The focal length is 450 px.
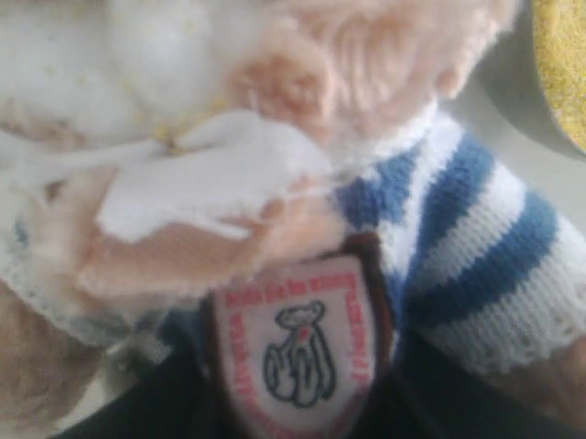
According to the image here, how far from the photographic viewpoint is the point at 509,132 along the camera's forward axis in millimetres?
259

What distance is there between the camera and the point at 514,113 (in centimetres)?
23.6

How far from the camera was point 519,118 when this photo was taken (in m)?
0.231

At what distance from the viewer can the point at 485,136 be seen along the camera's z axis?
25.6 centimetres
